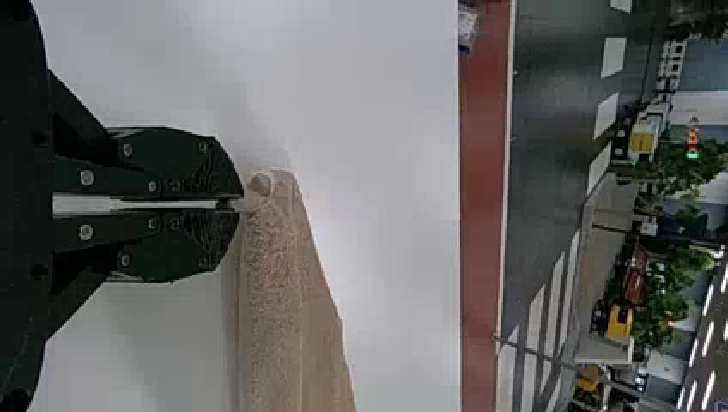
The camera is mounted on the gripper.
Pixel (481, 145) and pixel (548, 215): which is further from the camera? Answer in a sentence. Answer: Pixel (548, 215) lies farther out.
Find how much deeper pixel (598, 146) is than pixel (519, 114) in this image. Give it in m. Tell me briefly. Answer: Approximately 3.06 m.
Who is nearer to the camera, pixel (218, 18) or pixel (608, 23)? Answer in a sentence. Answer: Pixel (218, 18) is closest.
